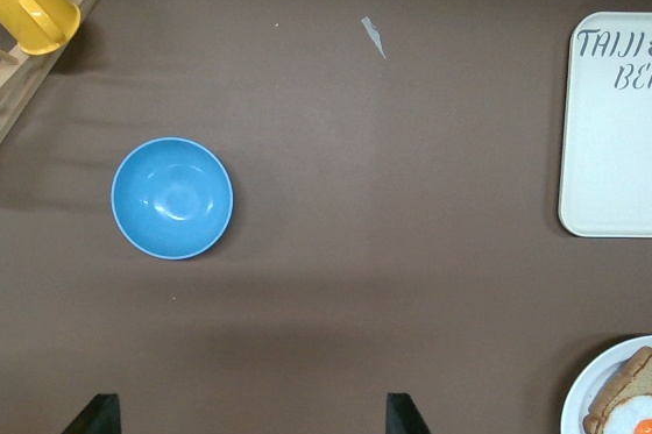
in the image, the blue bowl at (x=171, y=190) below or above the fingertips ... above
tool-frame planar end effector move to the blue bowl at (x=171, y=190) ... left by 12.3 centimetres / up by 8.0 centimetres
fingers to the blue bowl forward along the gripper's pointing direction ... 37.9 centimetres
